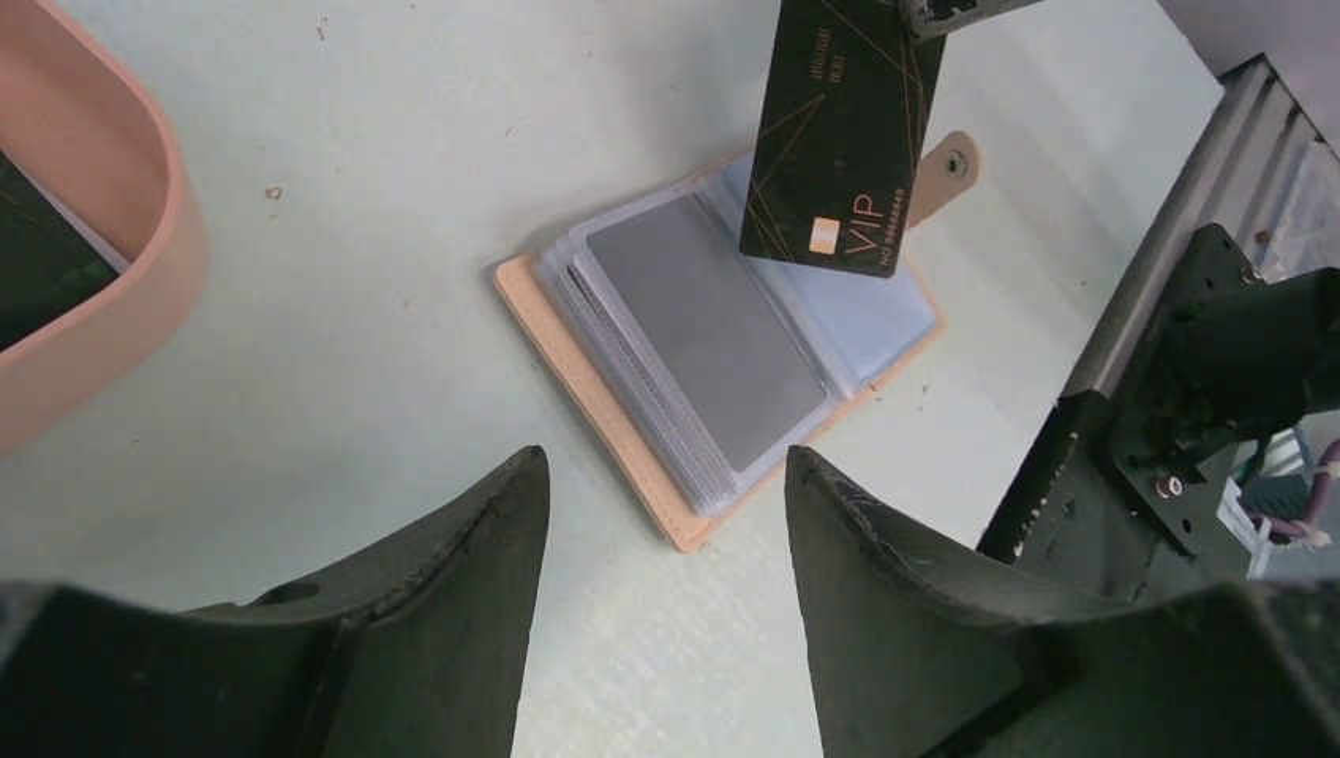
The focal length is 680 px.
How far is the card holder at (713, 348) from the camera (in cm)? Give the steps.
Physical size ≈ 9.7 cm
Opposite edges: (648, 196), (812, 437)
Apparent size = √((812 − 648)² + (437 − 196)²) = 292 px
Depth = focal length × physical size / apparent size = 680 × 9.7 / 292 = 22.6 cm
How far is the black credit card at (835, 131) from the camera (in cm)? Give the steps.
Physical size ≈ 5.1 cm
Opposite edges: (763, 118), (921, 147)
Apparent size = √((921 − 763)² + (147 − 118)²) = 161 px
Depth = focal length × physical size / apparent size = 680 × 5.1 / 161 = 21.5 cm
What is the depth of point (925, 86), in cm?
21.0
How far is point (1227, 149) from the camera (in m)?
0.44
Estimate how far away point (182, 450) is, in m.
0.17
